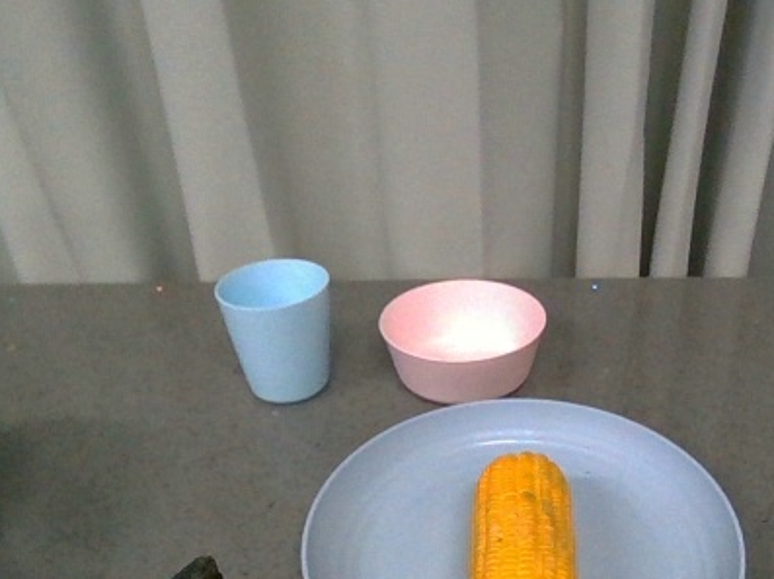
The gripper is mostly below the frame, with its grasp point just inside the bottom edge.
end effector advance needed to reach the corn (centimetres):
18.2
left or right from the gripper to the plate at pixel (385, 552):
left
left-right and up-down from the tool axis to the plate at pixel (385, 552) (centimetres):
5.9 to the left / 21.0 down
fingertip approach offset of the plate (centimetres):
24.5
